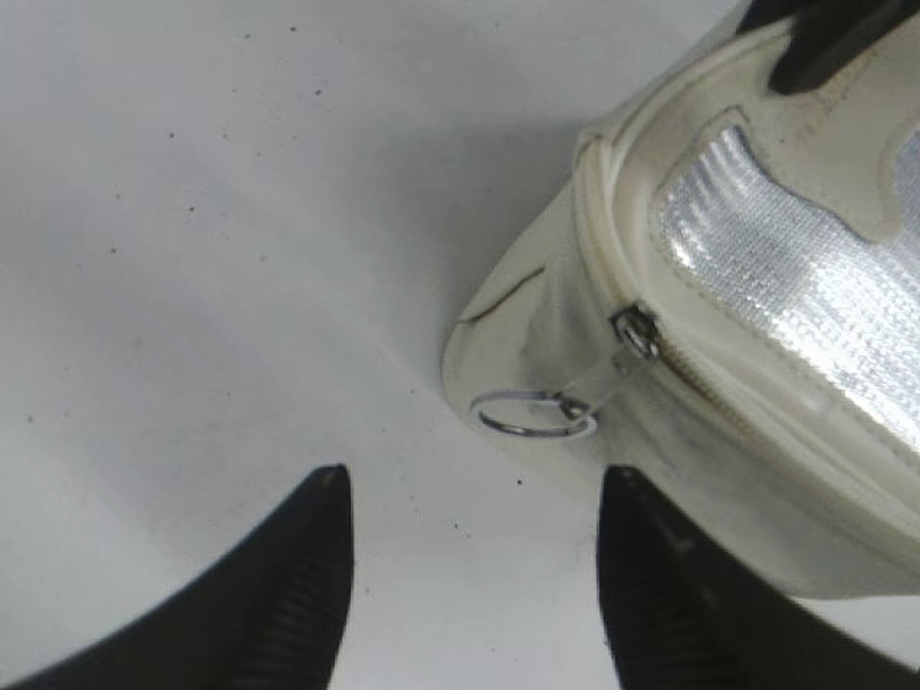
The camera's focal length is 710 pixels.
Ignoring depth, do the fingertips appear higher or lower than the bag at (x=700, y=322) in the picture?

lower

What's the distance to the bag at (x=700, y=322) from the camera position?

5.7 inches

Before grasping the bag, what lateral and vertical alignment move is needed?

1.8 inches to the right, then 0.8 inches up

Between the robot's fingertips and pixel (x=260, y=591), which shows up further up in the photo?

the robot's fingertips

